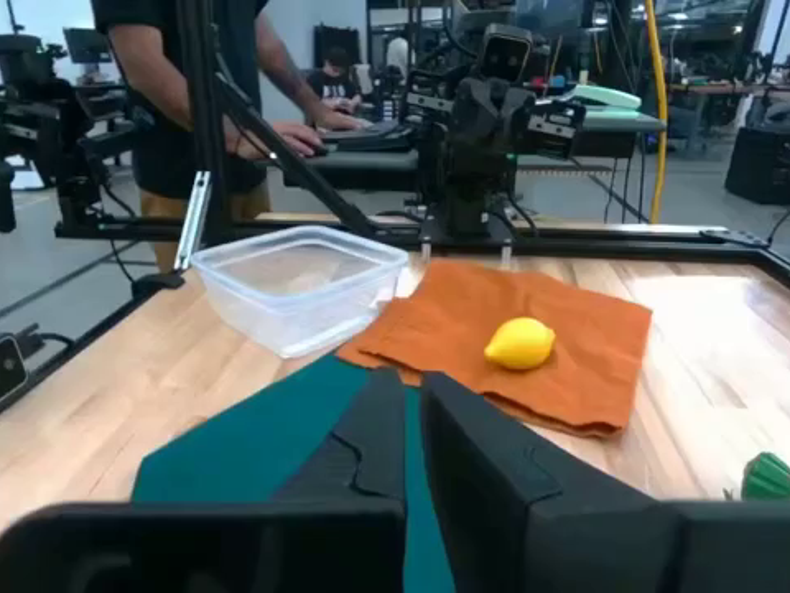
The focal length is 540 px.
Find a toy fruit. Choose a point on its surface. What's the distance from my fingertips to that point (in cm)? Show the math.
Where the fingertips would meet: pixel (399, 392), depth: about 10.9 cm
Toy fruit: pixel (519, 351), depth: about 43.5 cm
Forward = object depth - fingertip depth = 43.5 - 10.9 = 32.6 cm
Right of the fingertips: about 12.9 cm
Down from the fingertips: about 2.3 cm
Distance = sqrt(forward^2 + right^2 + down^2) = sqrt(32.6^2 + 12.9^2 + 2.3^2) = 35.1 cm
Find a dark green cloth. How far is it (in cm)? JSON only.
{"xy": [232, 460], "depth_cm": 35.3}
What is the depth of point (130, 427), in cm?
39.4
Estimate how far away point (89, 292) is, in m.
2.62
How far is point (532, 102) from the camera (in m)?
0.52
